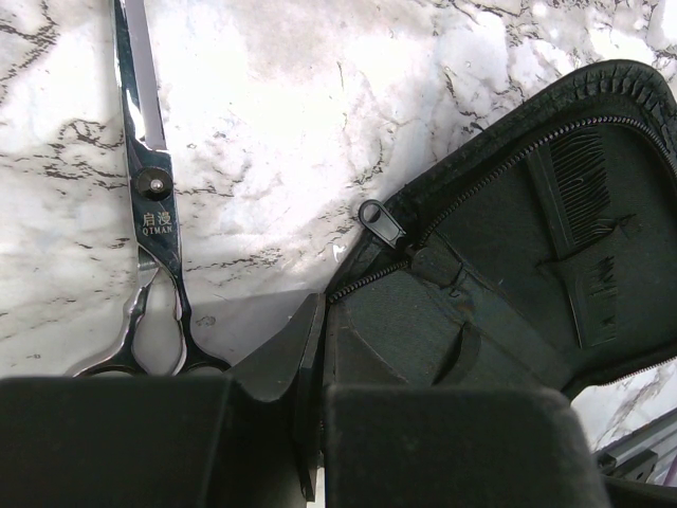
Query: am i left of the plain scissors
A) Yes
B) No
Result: B
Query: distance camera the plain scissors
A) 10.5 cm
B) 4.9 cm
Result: A
